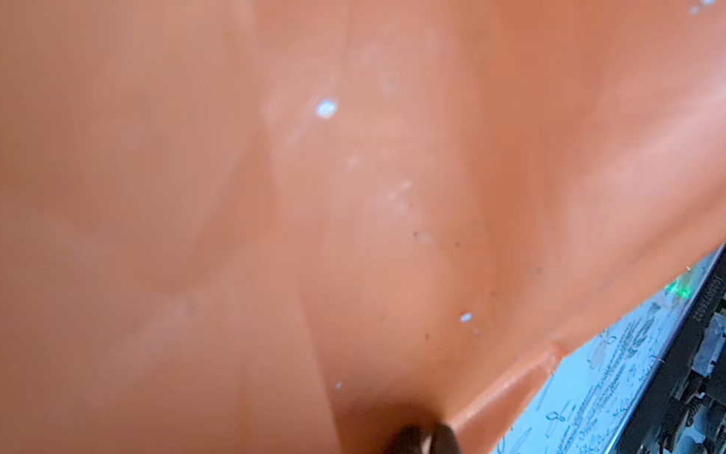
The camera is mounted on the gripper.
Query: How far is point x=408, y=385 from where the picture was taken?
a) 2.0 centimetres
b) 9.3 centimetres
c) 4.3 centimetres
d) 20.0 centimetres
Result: b
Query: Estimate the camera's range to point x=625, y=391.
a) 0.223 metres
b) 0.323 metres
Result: a
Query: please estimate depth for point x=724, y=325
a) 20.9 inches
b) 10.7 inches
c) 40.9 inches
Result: b
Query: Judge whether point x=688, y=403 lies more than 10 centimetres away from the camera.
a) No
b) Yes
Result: b
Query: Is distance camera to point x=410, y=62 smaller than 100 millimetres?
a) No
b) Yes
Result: b
